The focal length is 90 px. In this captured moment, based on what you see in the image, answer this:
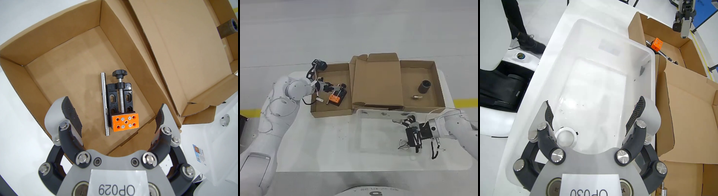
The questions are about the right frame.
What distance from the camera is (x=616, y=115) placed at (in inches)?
9.58

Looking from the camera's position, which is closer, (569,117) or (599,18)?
(569,117)

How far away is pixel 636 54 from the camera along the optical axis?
0.233m

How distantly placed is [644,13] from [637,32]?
1.081 ft

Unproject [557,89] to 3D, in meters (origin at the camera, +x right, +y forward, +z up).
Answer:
(-0.092, 0.230, 0.019)

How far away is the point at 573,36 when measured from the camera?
0.203 metres

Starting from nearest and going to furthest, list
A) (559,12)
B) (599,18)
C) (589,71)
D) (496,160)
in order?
(589,71) → (599,18) → (496,160) → (559,12)

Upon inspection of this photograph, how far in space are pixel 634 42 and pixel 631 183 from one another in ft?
0.842

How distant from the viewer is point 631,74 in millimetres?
271

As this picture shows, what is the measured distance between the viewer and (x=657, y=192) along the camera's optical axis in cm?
20.4

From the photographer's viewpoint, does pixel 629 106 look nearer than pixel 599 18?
Yes

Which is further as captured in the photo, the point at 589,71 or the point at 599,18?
the point at 599,18

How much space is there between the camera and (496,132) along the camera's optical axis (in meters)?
0.429

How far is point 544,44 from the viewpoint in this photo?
1.065 m

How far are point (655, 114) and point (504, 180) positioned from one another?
0.924 ft

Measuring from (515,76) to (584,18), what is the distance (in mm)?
590

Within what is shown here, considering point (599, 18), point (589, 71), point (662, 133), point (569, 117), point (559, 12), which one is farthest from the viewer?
point (559, 12)

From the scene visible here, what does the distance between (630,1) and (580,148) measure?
107.61 inches

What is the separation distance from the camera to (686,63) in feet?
1.285

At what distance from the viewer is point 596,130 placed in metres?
0.222

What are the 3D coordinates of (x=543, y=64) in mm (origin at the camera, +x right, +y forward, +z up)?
(-137, 243, 90)

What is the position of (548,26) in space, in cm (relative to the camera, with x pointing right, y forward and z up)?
(-61.3, 117.7, 97.3)

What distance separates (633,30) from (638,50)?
166mm
